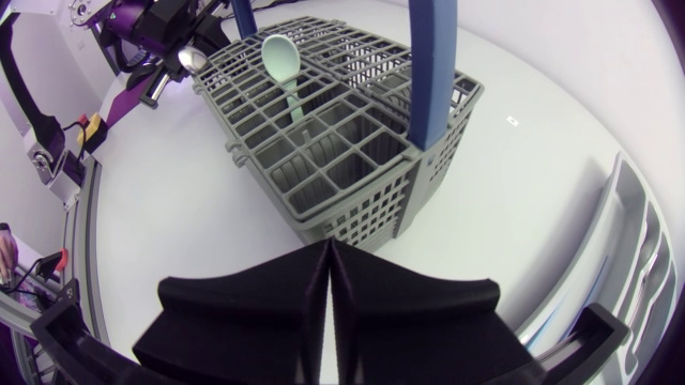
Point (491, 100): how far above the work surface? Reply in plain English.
Its height is 0 mm.
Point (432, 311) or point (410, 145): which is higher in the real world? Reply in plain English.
Point (432, 311) is higher.
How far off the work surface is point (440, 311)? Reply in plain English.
Its height is 156 mm.
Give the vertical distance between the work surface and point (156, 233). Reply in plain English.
It's 0 mm up.
